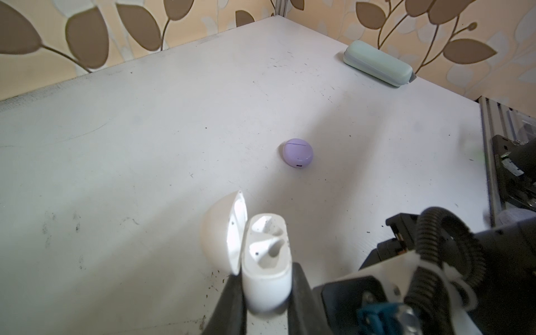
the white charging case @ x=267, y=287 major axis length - 49 mm
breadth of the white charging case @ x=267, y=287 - 31 mm
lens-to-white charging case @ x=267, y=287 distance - 68 mm
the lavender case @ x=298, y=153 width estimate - 52 mm
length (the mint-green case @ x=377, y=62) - 187 mm
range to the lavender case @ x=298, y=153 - 289 mm
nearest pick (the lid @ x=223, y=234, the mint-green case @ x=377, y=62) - the lid
